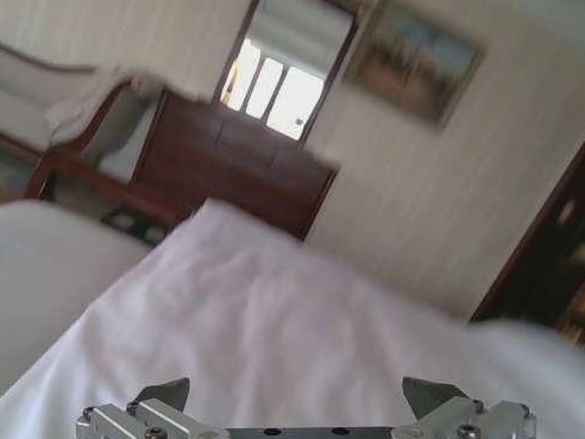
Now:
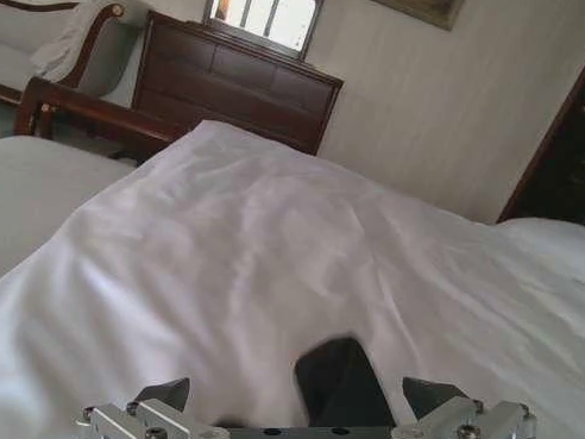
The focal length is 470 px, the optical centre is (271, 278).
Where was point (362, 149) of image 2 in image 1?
[351, 230]
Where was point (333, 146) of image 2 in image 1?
[324, 229]
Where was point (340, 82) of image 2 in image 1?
[336, 169]
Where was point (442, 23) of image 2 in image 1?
[436, 120]
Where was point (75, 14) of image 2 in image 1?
[93, 79]
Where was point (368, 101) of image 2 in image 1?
[360, 187]
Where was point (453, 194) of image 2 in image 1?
[435, 282]
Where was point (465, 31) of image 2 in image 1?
[454, 135]
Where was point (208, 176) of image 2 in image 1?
[212, 272]
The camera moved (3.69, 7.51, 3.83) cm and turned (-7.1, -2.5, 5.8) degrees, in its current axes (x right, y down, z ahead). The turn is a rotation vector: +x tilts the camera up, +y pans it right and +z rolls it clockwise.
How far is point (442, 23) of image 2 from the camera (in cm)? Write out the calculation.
Same point in image 1: (436, 120)
Lens distortion: small
Corrected for the turn = (436, 120) rotated by (7.1, 2.5, -5.8) degrees = (448, 30)
Disparity in y = 30 - 23 = 7 px, too small to triangulate
Estimated depth ≈ 287.9 cm
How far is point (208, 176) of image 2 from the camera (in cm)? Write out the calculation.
Same point in image 1: (212, 272)
Lens distortion: small
Corrected for the turn = (212, 272) rotated by (7.1, 2.5, -5.8) degrees = (229, 219)
Disparity in y = 219 - 176 = 43 px
Pixels from centre = 219 - 278 = -59 px
Depth = (focal length × move down - pixels from centre × move ahead) / disparity = (470 × 7.51 - (-59) × 3.83) / 43 = (3529.7 - (-225.97)) / 43 = 3755.67 / 43 = 87.3 cm
